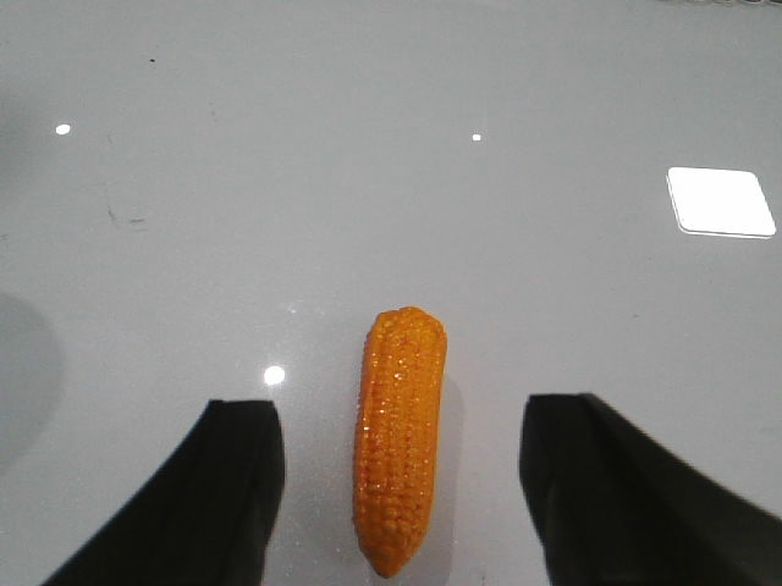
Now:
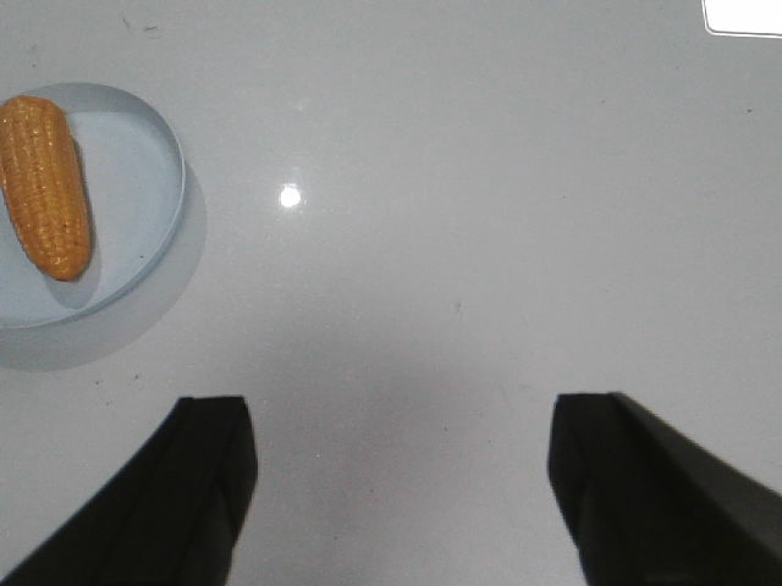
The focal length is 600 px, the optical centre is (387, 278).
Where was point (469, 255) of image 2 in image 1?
[494, 503]
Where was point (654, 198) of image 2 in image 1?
[712, 434]
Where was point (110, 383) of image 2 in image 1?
out of view
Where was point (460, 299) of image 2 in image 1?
[485, 567]
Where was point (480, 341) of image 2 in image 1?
out of view
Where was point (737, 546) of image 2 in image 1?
on the gripper
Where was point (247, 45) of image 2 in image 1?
[240, 242]
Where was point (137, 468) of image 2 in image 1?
on the gripper
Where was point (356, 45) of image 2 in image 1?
[359, 245]
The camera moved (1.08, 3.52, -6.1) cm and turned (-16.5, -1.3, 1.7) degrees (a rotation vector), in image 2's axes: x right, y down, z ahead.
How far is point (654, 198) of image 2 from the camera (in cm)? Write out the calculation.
In image 1: (712, 434)
Lens distortion: small
Without the rotation = (712, 434) rotated by (16.5, 1.3, -1.7) degrees = (722, 249)
Disparity in x = 722 - 654 = 68 px
Pixels from centre = 722 - 387 = 335 px
Depth = (focal length * move right - pixels from centre * move ahead) / disparity = (600 * 1.08 - 335 * (-6.1)) / 68 = (648 - (-2043.5)) / 68 = 2691.5 / 68 = 39.6 cm
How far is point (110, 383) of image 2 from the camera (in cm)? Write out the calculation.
In image 1: out of view, so can't triangulate
Estimated depth: about 36.4 cm
